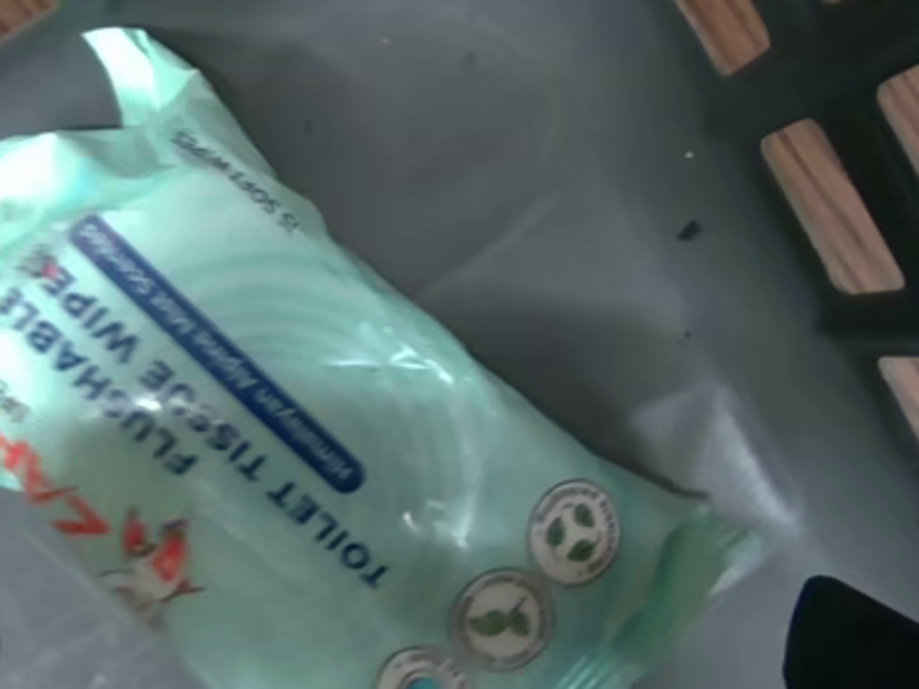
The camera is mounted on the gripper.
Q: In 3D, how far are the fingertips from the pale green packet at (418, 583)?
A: About 0.3 in straight-line.
